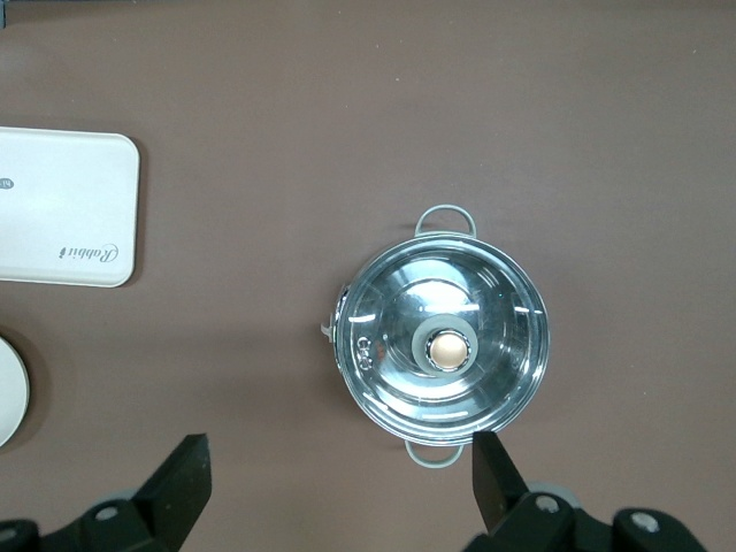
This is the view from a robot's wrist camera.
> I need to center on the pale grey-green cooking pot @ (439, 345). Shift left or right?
Confirmed: right.
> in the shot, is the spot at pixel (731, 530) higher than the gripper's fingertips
No.
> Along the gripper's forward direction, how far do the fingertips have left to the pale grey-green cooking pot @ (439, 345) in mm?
Roughly 284 mm ahead of the tips.
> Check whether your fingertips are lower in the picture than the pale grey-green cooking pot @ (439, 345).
Yes.
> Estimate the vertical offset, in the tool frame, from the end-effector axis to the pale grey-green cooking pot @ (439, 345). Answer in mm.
Move the gripper 42 mm down.
